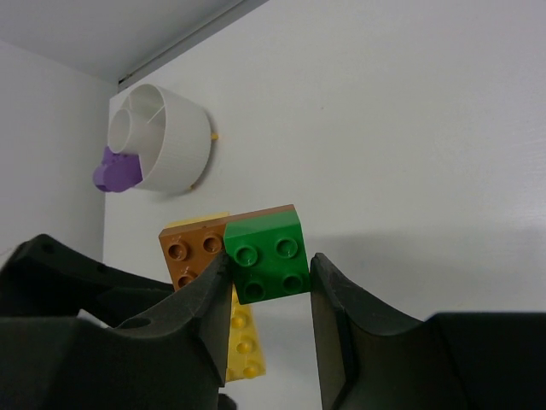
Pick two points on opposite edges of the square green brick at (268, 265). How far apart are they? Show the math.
Actual size ≈ 3.4 cm
Edge pixels: (259, 217), (274, 297)
Size in pixels = √((274 - 259)² + (297 - 217)²) = 81 px
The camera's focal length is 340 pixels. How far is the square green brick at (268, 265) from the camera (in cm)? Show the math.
Distance from the camera = focal length × actual size / size in pixels = 340 × 3.4 / 81 = 14.3 cm
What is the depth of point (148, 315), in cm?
8.0
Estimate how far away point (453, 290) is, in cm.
28.9
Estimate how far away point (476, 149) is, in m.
0.288
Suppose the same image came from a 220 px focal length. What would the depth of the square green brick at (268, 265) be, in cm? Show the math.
Distance from the camera = focal length × actual size / size in pixels = 220 × 3.4 / 81 = 9.2 cm
